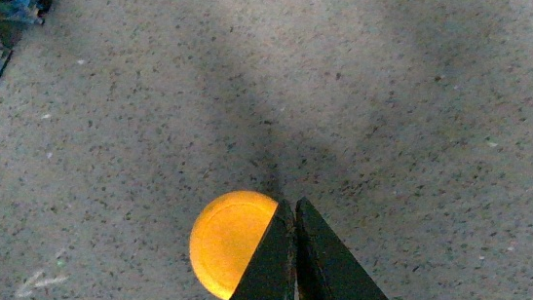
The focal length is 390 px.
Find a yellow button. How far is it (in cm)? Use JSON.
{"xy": [229, 228], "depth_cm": 13.0}
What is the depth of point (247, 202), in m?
0.13
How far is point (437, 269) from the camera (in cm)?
18.3
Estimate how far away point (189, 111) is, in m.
0.23
